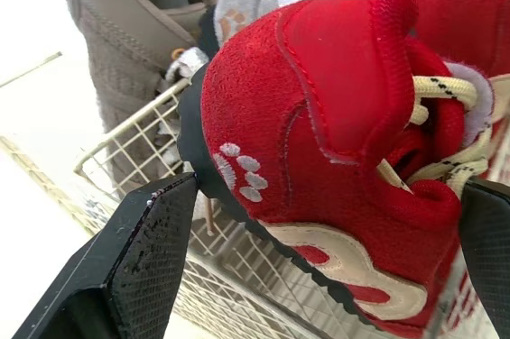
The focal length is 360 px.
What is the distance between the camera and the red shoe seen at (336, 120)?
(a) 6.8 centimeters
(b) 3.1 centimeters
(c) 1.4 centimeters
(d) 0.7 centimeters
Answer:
(a)
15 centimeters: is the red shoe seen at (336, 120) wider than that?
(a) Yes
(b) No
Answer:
(b)
